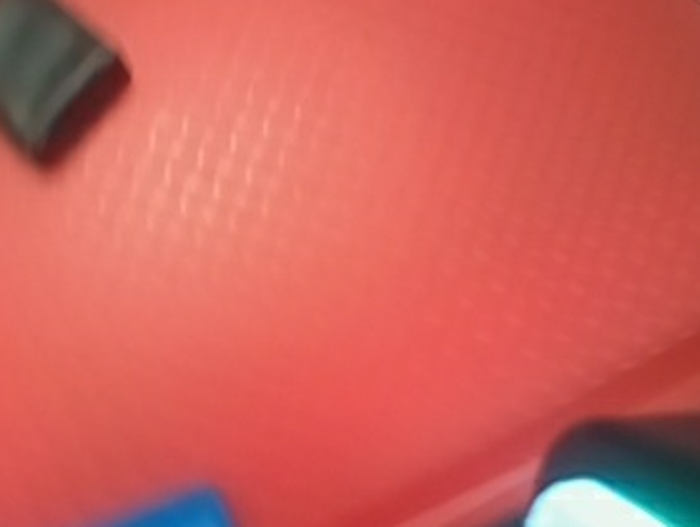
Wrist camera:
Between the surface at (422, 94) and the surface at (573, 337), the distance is 3.9 inches.
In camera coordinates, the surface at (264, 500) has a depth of 10.7 inches.
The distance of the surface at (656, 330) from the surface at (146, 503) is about 7.2 inches.
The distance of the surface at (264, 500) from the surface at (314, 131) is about 4.9 inches.
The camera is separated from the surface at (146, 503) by 10.5 inches.
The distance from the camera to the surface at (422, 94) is 11.6 inches.
